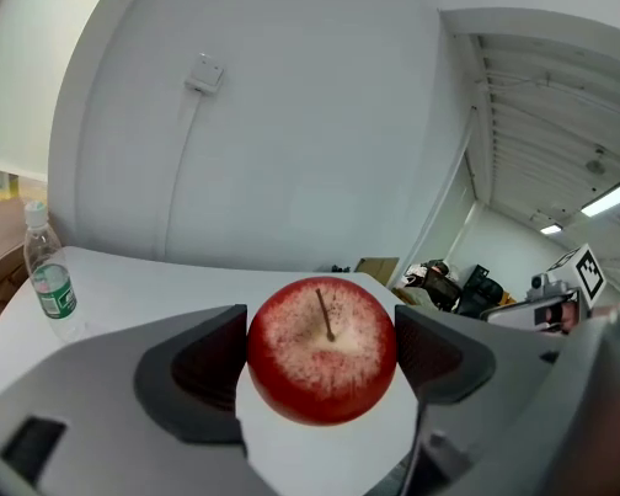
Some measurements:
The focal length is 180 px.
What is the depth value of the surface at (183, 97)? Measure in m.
~0.313 m
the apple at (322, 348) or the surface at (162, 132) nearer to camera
the apple at (322, 348)
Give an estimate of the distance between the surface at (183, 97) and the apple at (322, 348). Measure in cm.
~55.6 cm
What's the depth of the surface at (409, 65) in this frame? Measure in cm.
~56.4 cm
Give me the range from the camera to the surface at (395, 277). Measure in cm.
~176.8 cm
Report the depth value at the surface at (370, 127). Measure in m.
~0.663 m
